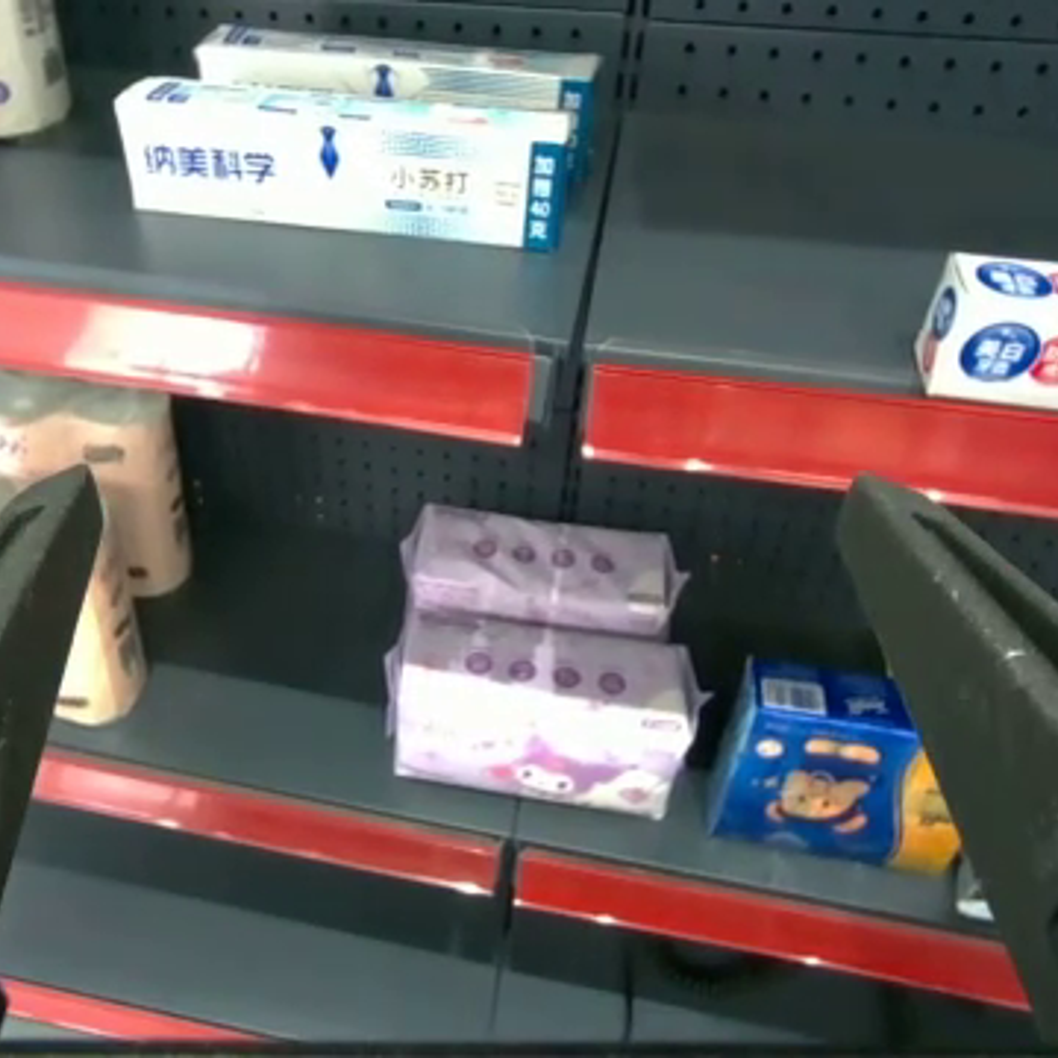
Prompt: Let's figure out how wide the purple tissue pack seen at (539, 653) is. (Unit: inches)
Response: 4.8 inches.

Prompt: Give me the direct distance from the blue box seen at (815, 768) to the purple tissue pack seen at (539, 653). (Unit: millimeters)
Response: 192 millimeters.

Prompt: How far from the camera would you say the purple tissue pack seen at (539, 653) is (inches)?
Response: 26.8 inches.

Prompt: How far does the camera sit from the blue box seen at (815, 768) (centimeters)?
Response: 61.9 centimeters.

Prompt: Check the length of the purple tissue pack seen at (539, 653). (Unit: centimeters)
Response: 20.8 centimeters.

